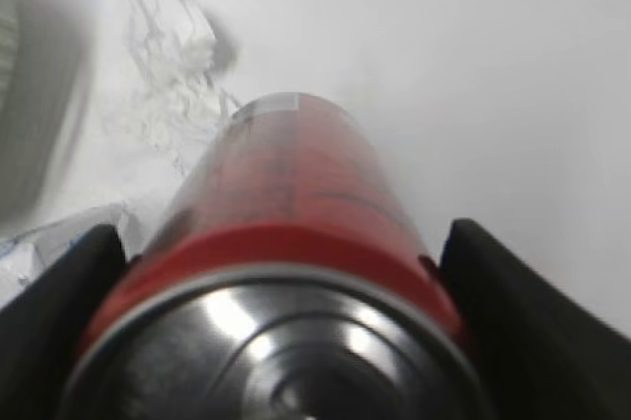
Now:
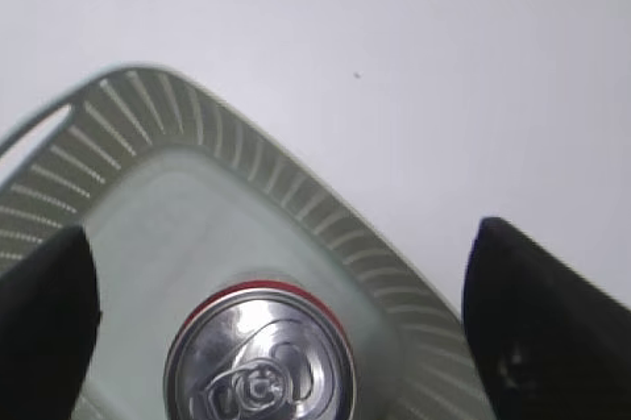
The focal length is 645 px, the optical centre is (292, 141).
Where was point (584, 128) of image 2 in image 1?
out of view
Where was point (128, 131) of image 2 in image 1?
out of view
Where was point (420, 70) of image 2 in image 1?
out of view
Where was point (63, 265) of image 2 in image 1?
on the gripper
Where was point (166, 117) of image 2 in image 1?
out of view
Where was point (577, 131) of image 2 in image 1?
out of view
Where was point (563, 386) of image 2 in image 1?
on the gripper
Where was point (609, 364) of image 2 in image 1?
on the gripper
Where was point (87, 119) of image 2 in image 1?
out of view
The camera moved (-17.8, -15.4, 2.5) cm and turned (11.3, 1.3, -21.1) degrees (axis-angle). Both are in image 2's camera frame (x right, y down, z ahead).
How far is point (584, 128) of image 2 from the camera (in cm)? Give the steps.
In image 1: out of view, so can't triangulate
Estimated depth ≈ 34.8 cm
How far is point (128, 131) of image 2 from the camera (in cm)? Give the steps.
In image 1: out of view, so can't triangulate
Estimated depth ≈ 31.9 cm
